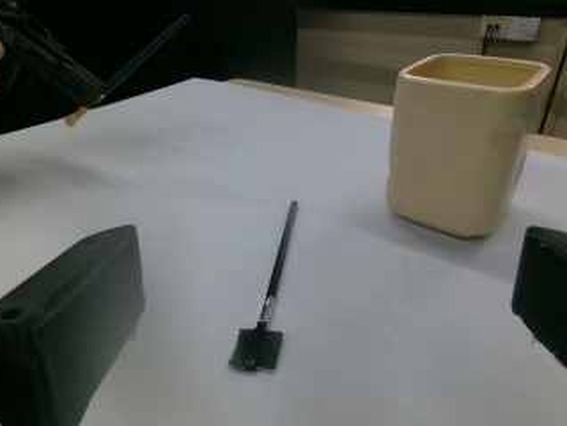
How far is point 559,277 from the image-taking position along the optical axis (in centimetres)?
7.3

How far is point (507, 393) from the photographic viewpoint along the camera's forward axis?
0.587 ft

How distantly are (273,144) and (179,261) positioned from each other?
0.682 ft

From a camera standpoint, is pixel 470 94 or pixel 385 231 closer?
pixel 470 94

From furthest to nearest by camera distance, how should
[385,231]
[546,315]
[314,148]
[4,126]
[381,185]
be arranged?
[4,126] → [314,148] → [381,185] → [385,231] → [546,315]

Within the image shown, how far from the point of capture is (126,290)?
0.250ft

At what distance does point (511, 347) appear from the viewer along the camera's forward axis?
0.199 m

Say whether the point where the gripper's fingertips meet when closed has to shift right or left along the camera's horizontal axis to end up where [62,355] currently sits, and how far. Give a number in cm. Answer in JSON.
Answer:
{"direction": "left", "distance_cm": 4.4}

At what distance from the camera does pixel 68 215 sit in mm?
337

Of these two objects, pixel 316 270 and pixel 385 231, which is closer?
pixel 316 270

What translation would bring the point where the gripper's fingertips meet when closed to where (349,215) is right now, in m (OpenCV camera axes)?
(0.043, -0.004, 0.198)

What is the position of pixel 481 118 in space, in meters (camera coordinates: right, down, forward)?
(0.116, -0.056, 0.222)

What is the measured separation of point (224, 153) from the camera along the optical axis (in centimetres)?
42.6

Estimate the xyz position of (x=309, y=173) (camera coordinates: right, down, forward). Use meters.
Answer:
(0.026, -0.039, 0.377)

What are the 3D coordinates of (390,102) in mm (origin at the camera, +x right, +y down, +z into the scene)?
(454, -468, 1610)

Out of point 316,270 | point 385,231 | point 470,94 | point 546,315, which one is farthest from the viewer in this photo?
point 385,231

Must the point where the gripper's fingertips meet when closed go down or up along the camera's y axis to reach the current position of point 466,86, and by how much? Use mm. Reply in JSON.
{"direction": "up", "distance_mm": 80}

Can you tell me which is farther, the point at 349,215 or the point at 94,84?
the point at 94,84

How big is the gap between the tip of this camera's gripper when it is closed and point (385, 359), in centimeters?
12.0

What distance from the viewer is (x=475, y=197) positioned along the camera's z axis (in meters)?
0.249

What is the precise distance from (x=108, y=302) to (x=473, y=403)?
0.176 meters

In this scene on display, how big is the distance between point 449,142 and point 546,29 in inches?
50.65

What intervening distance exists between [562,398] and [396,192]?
6.30 inches

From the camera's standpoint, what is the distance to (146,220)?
0.323 m

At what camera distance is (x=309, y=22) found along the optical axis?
66.29 inches

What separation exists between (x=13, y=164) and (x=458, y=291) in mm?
471
